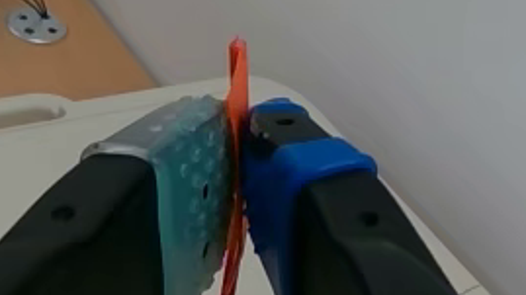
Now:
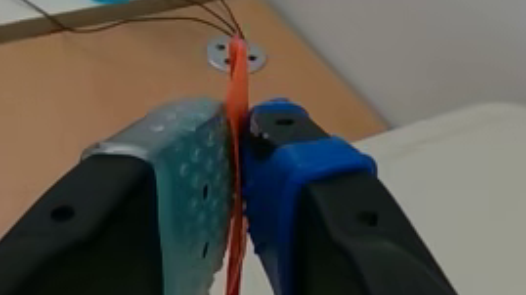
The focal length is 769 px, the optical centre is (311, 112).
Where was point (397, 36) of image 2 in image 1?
[187, 22]
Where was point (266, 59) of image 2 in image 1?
[66, 32]
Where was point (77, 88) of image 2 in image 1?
out of view
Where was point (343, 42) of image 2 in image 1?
[140, 24]
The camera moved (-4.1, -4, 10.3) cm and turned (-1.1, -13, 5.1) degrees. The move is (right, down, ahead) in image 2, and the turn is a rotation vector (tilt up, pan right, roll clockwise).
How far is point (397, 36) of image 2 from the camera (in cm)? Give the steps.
In image 1: (187, 22)
Lens distortion: small
With the camera's turn undone = (187, 22) rotated by (1.1, 13, -5.1) degrees = (354, 12)
Disparity in x = 354 − 397 = -43 px
Pixels from centre = 354 − 311 = 43 px
Depth = (focal length × move right − pixels from centre × move ahead) / disparity = (769 × (-4.1) − 43 × 10.3) / (-43) = (-3152.9 − 442.9) / (-43) = -3595.8 / (-43) = 83.6 cm
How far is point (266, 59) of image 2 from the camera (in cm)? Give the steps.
In image 1: (66, 32)
Lens distortion: small
With the camera's turn undone = (66, 32) rotated by (1.1, 13, -5.1) degrees = (241, 35)
Disparity in x = 241 − 266 = -25 px
Pixels from centre = 241 − 311 = -70 px
Depth = (focal length × move right − pixels from centre × move ahead) / disparity = (769 × (-4.1) − (-70) × 10.3) / (-25) = (-3152.9 − (-721)) / (-25) = -2431.9 / (-25) = 97.3 cm
